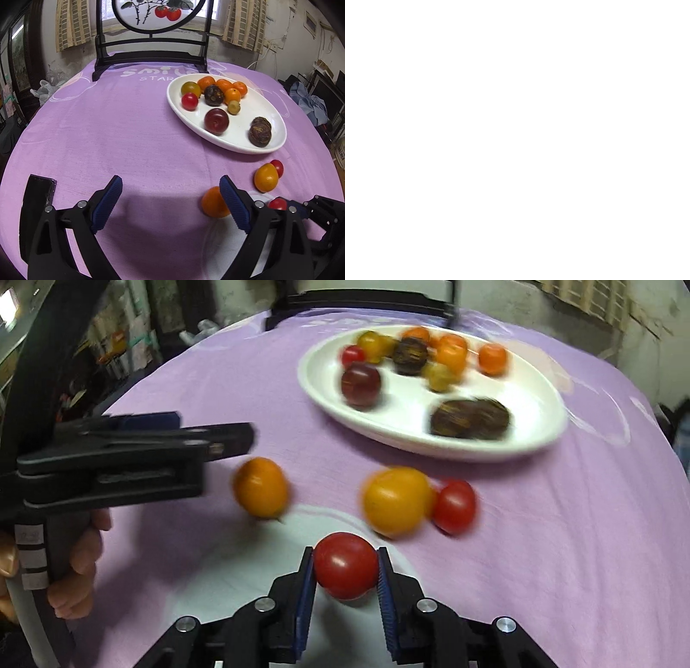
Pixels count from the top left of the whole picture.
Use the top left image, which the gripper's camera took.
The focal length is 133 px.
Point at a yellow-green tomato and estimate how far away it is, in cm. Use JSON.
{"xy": [190, 88], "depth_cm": 23.3}
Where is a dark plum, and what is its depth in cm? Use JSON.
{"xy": [216, 120], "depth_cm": 17.7}
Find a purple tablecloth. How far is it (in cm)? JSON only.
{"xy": [108, 129], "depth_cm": 19.6}
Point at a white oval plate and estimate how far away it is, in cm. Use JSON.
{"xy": [273, 112], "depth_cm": 23.4}
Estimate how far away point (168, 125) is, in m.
0.211
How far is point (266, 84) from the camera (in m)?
0.387
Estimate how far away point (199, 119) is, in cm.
22.1
